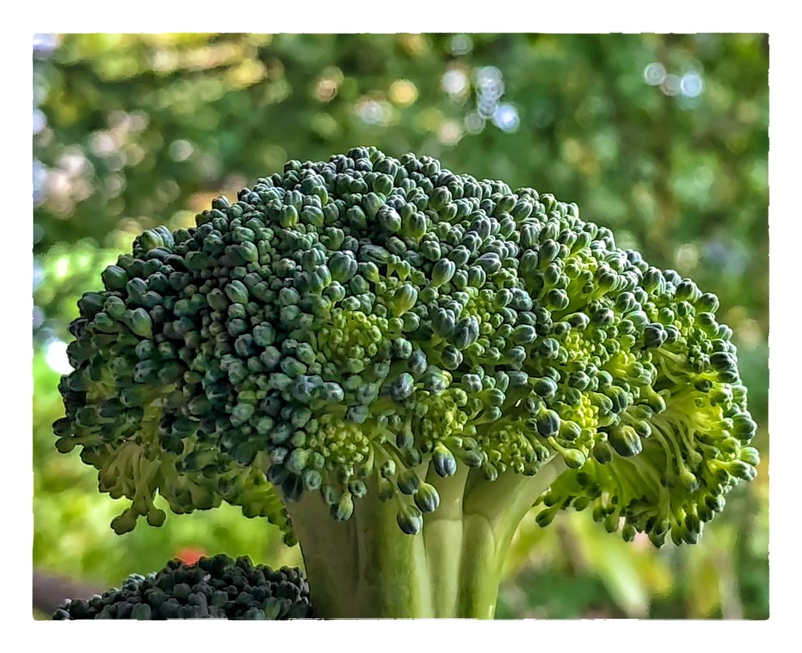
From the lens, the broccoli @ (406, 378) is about 169 mm away.
